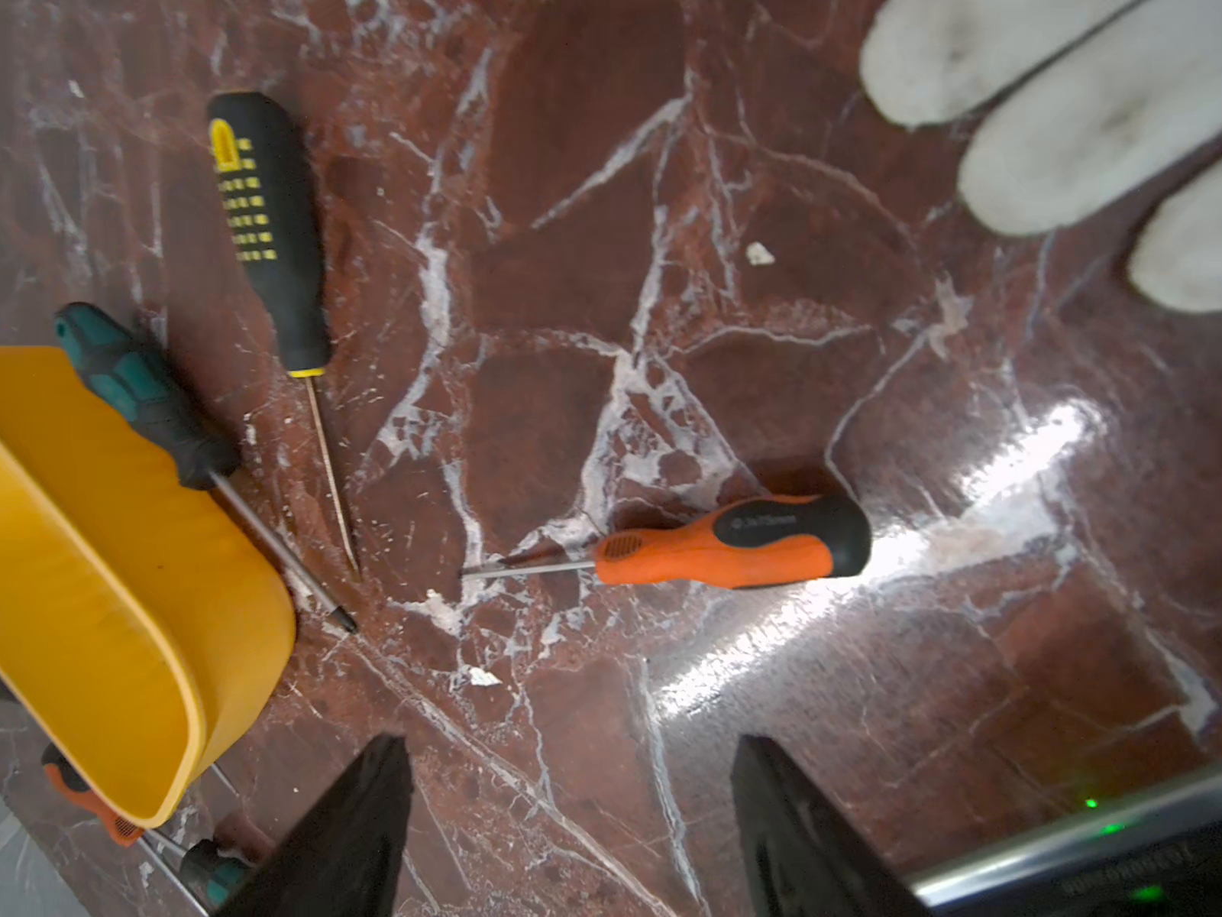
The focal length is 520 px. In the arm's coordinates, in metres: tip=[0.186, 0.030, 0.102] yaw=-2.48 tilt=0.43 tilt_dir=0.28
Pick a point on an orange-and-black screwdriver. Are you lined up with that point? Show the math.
Orange-and-black screwdriver: at (725, 543)
Spot straight below the gripper: (670, 555)
Gap right in the image ≈ 0.017 m
Gap up in the image ≈ 0.008 m
Image right, in the arm's axes = (cos(yaw), sin(yaw)) = (cos(-2.48), sin(-2.48)) = (-0.789, -0.614)
Image up, in the arm's axes = (-sin(yaw), cos(yaw)) = (0.614, -0.789)
Move = gap right × image right + gap up × image up = 0.017 × (-0.789, -0.614) + 0.008 × (0.614, -0.789) = (-0.009, -0.017) m
New position = tip + move = (0.186, 0.030) + (-0.009, -0.017) = (0.177, 0.013) m
Distance to move = √((-0.009)² + (-0.017)²) = 0.019 m
Lined up (within 0.02 m)? 0.019 < 0.02, so yes
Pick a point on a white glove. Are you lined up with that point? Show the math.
White glove: at (1082, 144)
Spot straight below the gripper: (670, 555)
Gap right in the image ≈ 0.083 m
Gap up in the image ≈ 0.107 m
Image right, in the arm's axes = (cos(yaw), sin(yaw)) = (cos(-2.48), sin(-2.48)) = (-0.789, -0.614)
Image up, in the arm's axes = (-sin(yaw), cos(yaw)) = (0.614, -0.789)
Move = gap right × image right + gap up × image up = 0.083 × (-0.789, -0.614) + 0.107 × (0.614, -0.789) = (0.000, -0.135) m
New position = tip + move = (0.186, 0.030) + (0.000, -0.135) = (0.186, -0.105) m
Distance to move = √(0.000² + (-0.135)²) = 0.135 m
Lined up (within 0.02 m)? 0.135 ≥ 0.02, so no
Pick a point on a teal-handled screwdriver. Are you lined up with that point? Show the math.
Teal-handled screwdriver: at (146, 398)
Spot straight below the gripper: (670, 555)
Gap right in the image ≈ -0.250 m
Gap up in the image ≈ 0.029 m
Image right, in the arm's axes = (cos(yaw), sin(yaw)) = (cos(-2.48), sin(-2.48)) = (-0.789, -0.614)
Image up, in the arm's axes = (-sin(yaw), cos(yaw)) = (0.614, -0.789)
Move = gap right × image right + gap up × image up = -0.250 × (-0.789, -0.614) + 0.029 × (0.614, -0.789) = (0.215, 0.131) m
New position = tip + move = (0.186, 0.030) + (0.215, 0.131) = (0.401, 0.161) m
Distance to move = √(0.215² + 0.131²) = 0.252 m
Lined up (within 0.02 m)? 0.252 ≥ 0.02, so no
